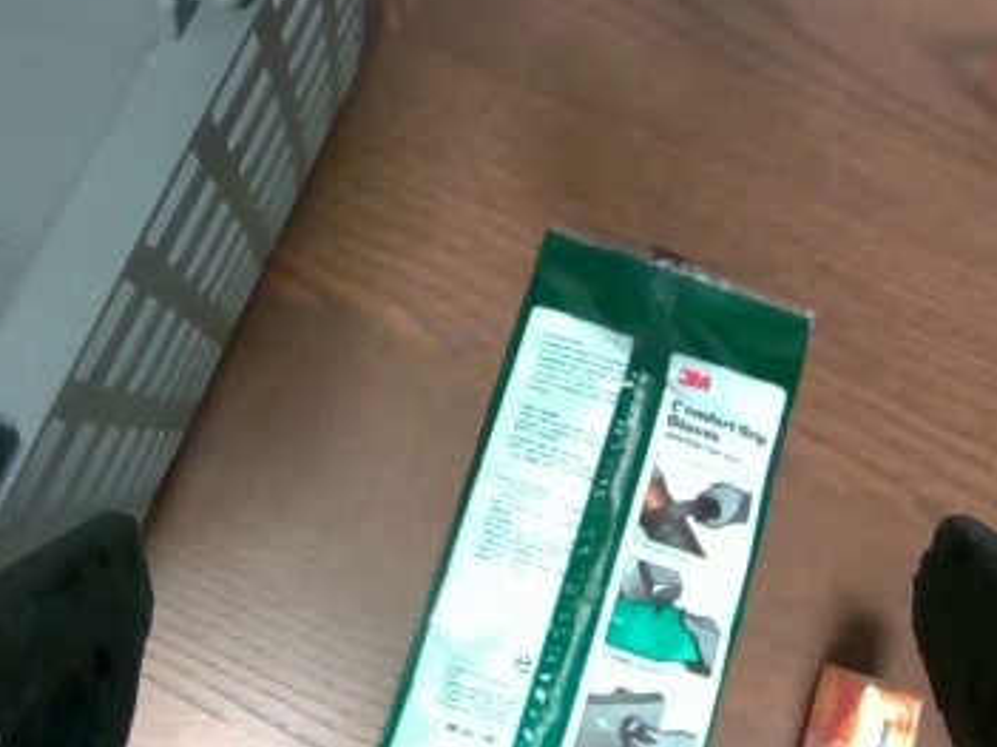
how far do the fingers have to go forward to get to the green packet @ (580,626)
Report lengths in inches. 8.5
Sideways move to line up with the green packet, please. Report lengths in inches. right by 0.9
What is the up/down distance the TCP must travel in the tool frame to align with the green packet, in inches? down by 10.2
